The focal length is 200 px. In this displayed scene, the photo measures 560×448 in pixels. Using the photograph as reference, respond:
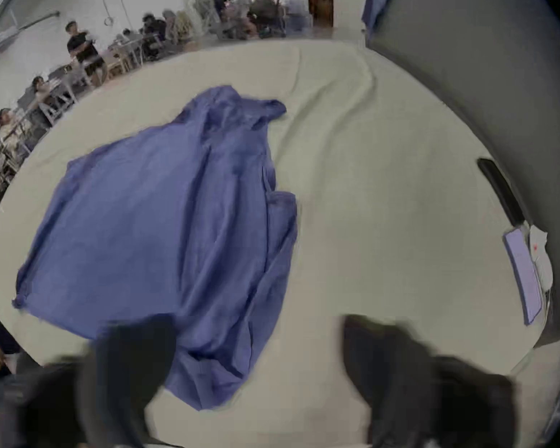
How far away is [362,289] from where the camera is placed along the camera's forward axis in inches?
7.56

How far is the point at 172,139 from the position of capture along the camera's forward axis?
0.292 metres

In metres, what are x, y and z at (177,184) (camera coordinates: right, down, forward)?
(-0.137, -0.054, 0.250)

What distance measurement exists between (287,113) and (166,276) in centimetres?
34.2

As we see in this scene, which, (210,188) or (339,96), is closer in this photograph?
(210,188)

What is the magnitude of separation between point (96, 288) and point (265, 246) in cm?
23.3

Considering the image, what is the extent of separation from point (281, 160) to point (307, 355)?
0.246 meters

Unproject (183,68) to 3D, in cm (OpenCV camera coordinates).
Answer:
(-38.4, -65.8, 62.9)

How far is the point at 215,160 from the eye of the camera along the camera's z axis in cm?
27.0

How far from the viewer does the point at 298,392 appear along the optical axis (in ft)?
0.476

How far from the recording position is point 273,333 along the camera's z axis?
0.173 metres

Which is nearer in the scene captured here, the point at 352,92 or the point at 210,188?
the point at 210,188

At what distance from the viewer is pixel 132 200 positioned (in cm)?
23.0

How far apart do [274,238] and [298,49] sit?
88.0 centimetres

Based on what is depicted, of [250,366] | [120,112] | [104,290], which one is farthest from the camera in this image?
[120,112]

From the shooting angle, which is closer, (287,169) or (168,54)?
(287,169)

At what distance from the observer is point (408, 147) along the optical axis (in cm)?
30.4

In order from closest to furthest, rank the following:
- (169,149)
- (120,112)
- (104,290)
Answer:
(104,290) → (169,149) → (120,112)

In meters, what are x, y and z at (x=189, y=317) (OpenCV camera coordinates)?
(-0.086, 0.092, 0.172)

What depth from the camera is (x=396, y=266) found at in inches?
7.96

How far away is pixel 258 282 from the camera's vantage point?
0.643 ft

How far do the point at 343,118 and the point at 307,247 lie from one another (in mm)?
272

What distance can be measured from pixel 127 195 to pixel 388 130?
0.452 meters
